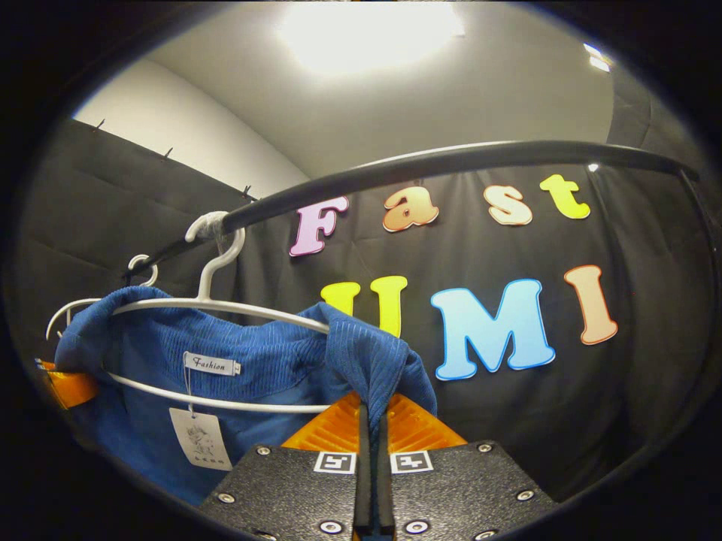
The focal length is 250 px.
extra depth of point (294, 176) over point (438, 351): 187.8 cm.
